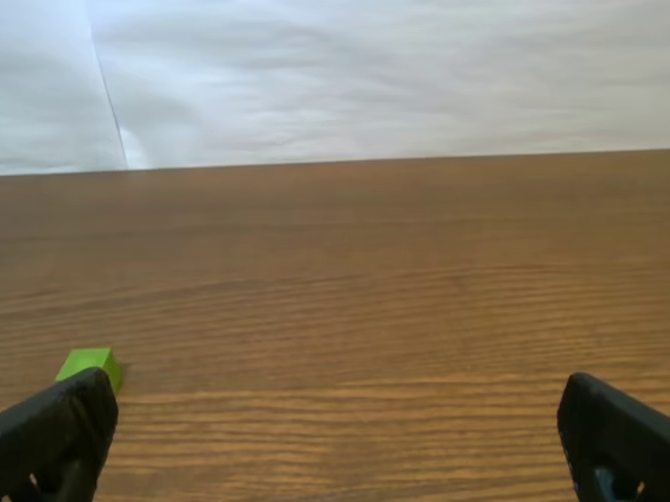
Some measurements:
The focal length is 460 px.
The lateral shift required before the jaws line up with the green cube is 15.7 cm left.
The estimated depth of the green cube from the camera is 30.2 cm.
